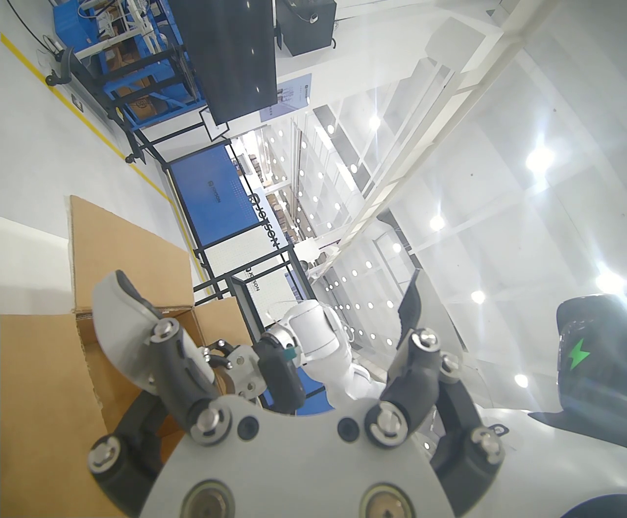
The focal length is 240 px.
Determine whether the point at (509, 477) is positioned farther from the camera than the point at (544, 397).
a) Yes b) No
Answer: b)
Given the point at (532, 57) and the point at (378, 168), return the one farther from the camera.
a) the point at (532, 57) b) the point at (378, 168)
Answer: b)
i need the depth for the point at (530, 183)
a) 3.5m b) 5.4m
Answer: a)
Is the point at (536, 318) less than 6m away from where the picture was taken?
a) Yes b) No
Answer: a)
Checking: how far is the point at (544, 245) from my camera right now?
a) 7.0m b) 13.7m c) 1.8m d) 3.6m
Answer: d)
